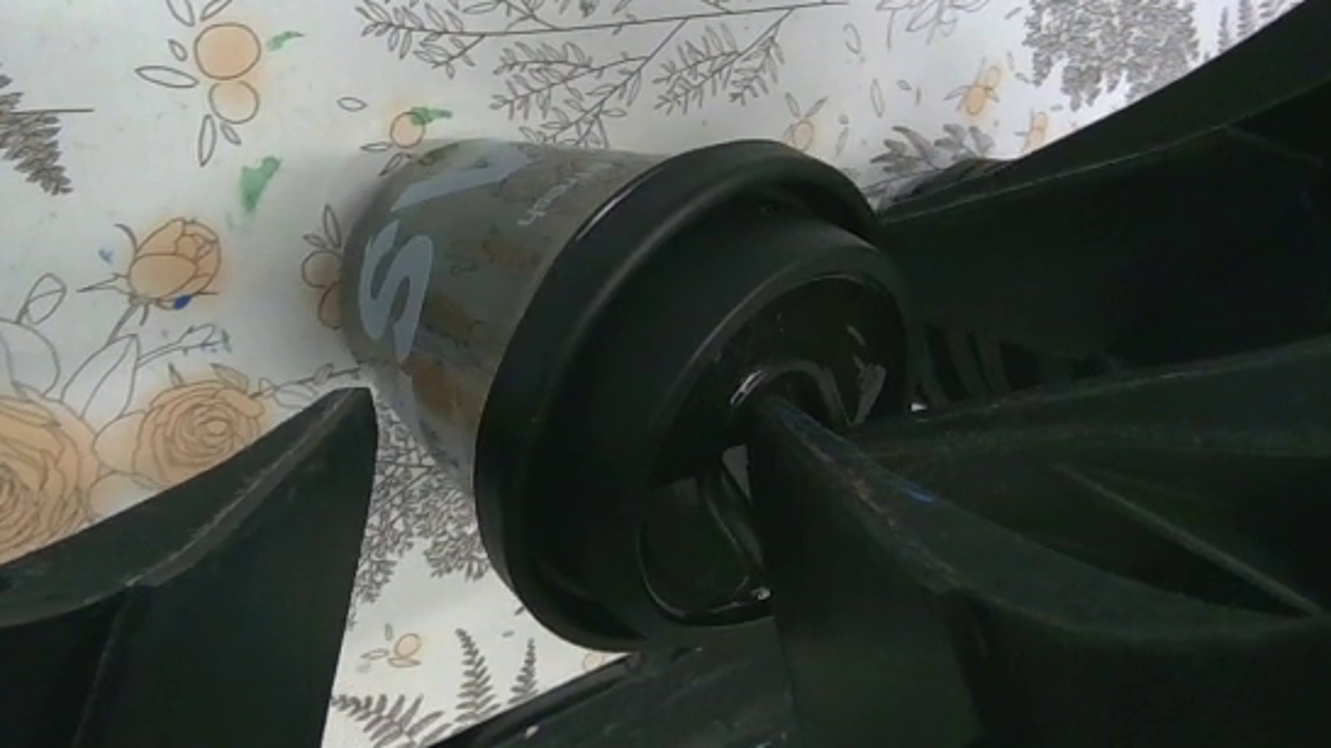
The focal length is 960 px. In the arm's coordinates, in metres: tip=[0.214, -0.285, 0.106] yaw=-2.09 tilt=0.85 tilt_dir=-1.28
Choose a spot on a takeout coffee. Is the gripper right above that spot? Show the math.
Takeout coffee: pixel (454, 281)
Going straight down, the gripper lands at: (557, 419)
Gap right in the image ≈ -0.003 m
Gap up in the image ≈ 0.018 m
Image right, in the arm's axes = (cos(yaw), sin(yaw)) = (cos(-2.09), sin(-2.09)) = (-0.496, -0.868)
Image up, in the arm's axes = (-sin(yaw), cos(yaw)) = (0.868, -0.496)
Move = gap right × image right + gap up × image up = -0.003 × (-0.496, -0.868) + 0.018 × (0.868, -0.496) = (0.017, -0.006) m
Goal = tip + move = (0.214, -0.285) + (0.017, -0.006) = (0.231, -0.291) m
Length of the move = √(0.017² + (-0.006)²) = 0.018 m
Lined up (within 0.02 m)? 0.018 < 0.02, so yes
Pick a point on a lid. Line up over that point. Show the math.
Lid: pixel (635, 417)
Going straight down, the gripper lands at: (557, 419)
Gap right in the image ≈ -0.004 m
Gap up in the image ≈ 0.008 m
Image right, in the arm's axes = (cos(yaw), sin(yaw)) = (cos(-2.09), sin(-2.09)) = (-0.496, -0.868)
Image up, in the arm's axes = (-sin(yaw), cos(yaw)) = (0.868, -0.496)
Move = gap right × image right + gap up × image up = -0.004 × (-0.496, -0.868) + 0.008 × (0.868, -0.496) = (0.009, 0.000) m
Goal = tip + move = (0.214, -0.285) + (0.009, 0.000) = (0.223, -0.285) m
Length of the move = √(0.009² + 0.000²) = 0.009 m
Lined up before moving (within 0.02 m)? 0.009 < 0.02, so yes
